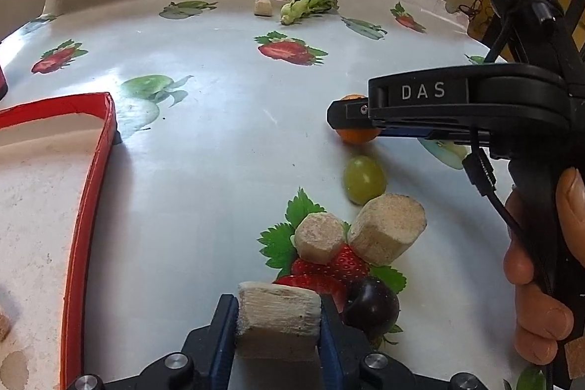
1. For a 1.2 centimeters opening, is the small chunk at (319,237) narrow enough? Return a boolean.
false
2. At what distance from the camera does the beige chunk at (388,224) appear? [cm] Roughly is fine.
The beige chunk at (388,224) sits about 14 centimeters away.
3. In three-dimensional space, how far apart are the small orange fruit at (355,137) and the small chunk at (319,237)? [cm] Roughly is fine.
It's about 9 centimeters.
